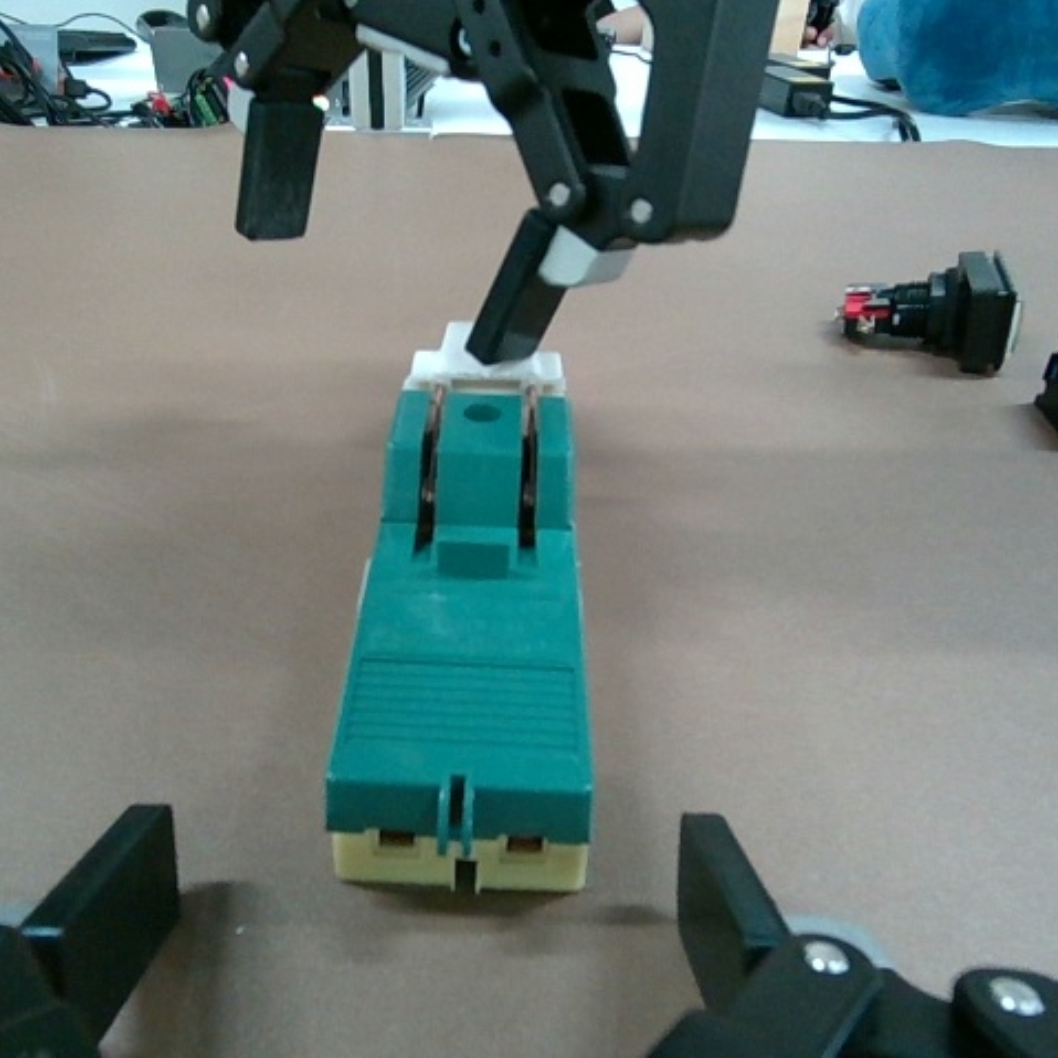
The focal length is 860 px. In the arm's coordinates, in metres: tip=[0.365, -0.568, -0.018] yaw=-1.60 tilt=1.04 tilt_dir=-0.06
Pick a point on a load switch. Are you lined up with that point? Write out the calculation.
Load switch: pixel (467, 641)
Spot straight below the gripper: (425, 861)
Error right in the picture: about 0.008 m
Error up in the picture: about 0.020 m
Picture right, in the arm's axes = (cos(yaw), sin(yaw)) = (cos(-1.60), sin(-1.60)) = (-0.029, -1.000)
Picture up, in the arm's axes = (-sin(yaw), cos(yaw)) = (1.000, -0.029)
Move = error right * picture right + error up * picture up = 0.008 * (-0.029, -1.000) + 0.020 * (1.000, -0.029) = (0.020, -0.009) m
New position = tip + move = (0.365, -0.568) + (0.020, -0.009) = (0.385, -0.577) m
Length of the move = sqrt(0.020^2 + (-0.009)^2) = 0.022 m
Lined up (within 0.02 m)? 0.022 >= 0.02, so no
